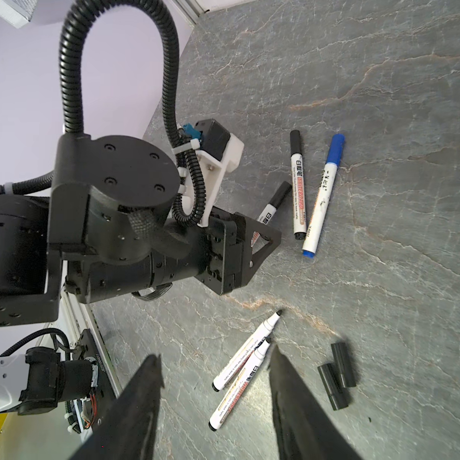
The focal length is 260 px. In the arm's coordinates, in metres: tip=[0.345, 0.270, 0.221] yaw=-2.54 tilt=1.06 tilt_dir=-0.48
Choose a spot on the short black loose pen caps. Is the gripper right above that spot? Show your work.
Short black loose pen caps: at (343, 364)
Going straight down, the gripper lands at: (358, 350)
Error right in the picture ≈ -0.012 m
Error up in the picture ≈ -0.011 m
Picture right, in the arm's axes = (cos(yaw), sin(yaw)) = (cos(-2.54), sin(-2.54)) = (-0.824, -0.566)
Picture up, in the arm's axes = (-sin(yaw), cos(yaw)) = (0.566, -0.824)
Move = error right × picture right + error up × picture up = -0.012 × (-0.824, -0.566) + (-0.011) × (0.566, -0.824) = (0.004, 0.016) m
Target = tip + move = (0.345, 0.270) + (0.004, 0.016) = (0.349, 0.286) m
Distance to move = √(0.004² + 0.016²) = 0.016 m
Lined up (within 0.02 m)? 0.016 < 0.02, so yes
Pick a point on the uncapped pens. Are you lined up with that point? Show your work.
Uncapped pens: at (247, 350)
Going straight down, the gripper lands at: (358, 350)
Error right in the picture ≈ -0.114 m
Error up in the picture ≈ 0.000 m
Picture right, in the arm's axes = (cos(yaw), sin(yaw)) = (cos(-2.54), sin(-2.54)) = (-0.824, -0.566)
Picture up, in the arm's axes = (-sin(yaw), cos(yaw)) = (0.566, -0.824)
Move = error right × picture right + error up × picture up = -0.114 × (-0.824, -0.566) + 0.000 × (0.566, -0.824) = (0.094, 0.065) m
Target = tip + move = (0.345, 0.270) + (0.094, 0.065) = (0.439, 0.335) m
Distance to move = √(0.094² + 0.065²) = 0.114 m
Lined up (within 0.02 m)? 0.114 ≥ 0.02, so no
